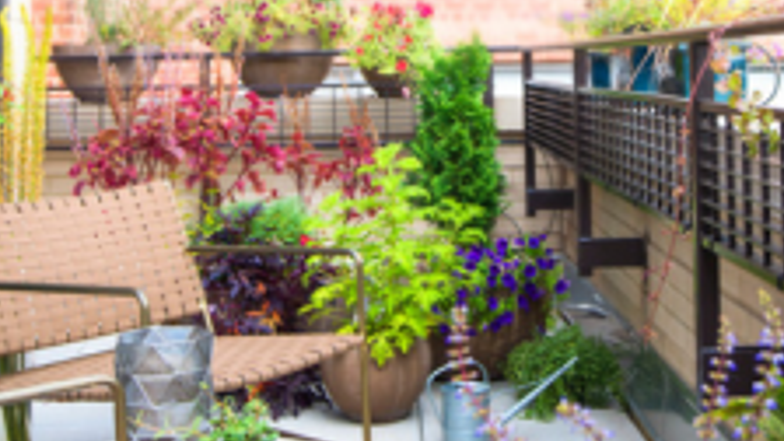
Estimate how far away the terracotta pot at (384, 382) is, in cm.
406.2
